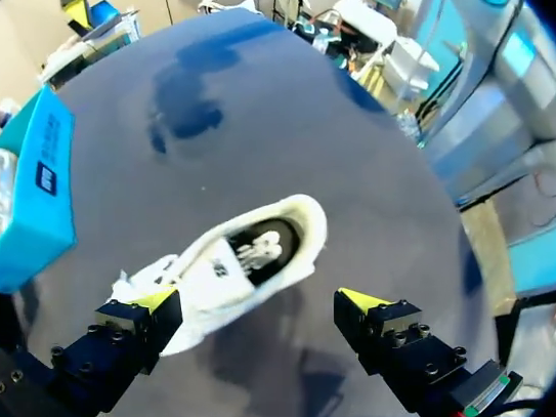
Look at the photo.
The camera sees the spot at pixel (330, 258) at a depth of 276 millimetres.
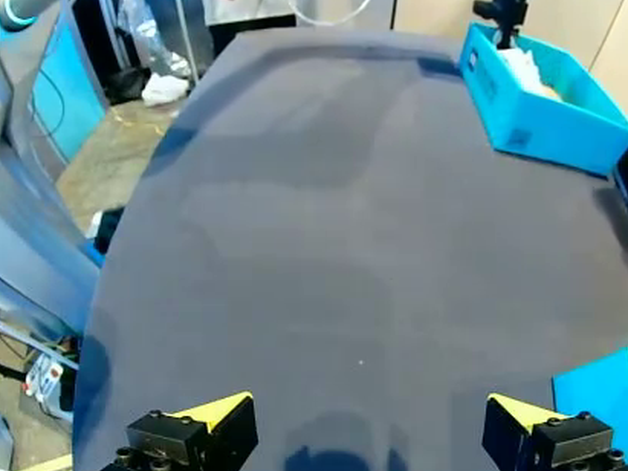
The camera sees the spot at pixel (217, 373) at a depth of 334 millimetres.
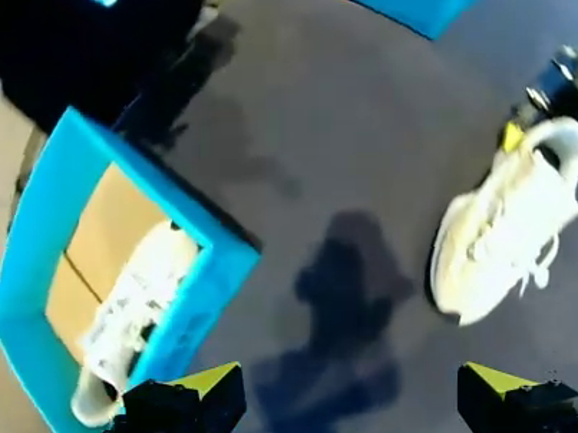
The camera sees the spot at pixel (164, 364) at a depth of 272 millimetres.
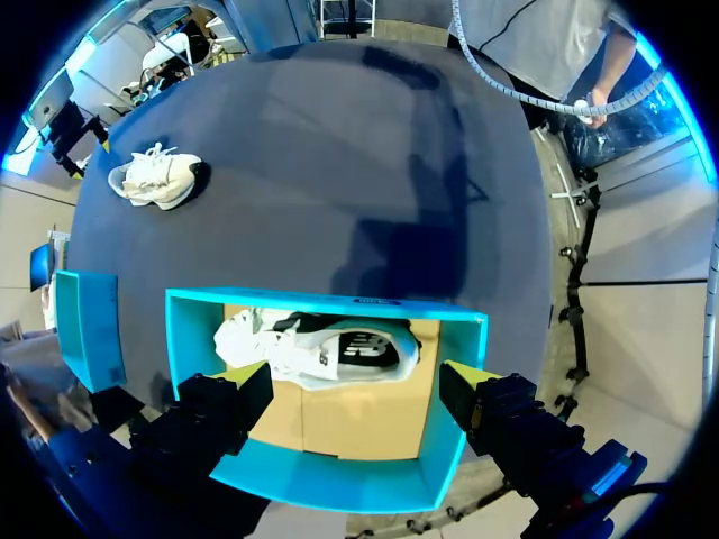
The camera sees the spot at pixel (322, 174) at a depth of 368 millimetres.
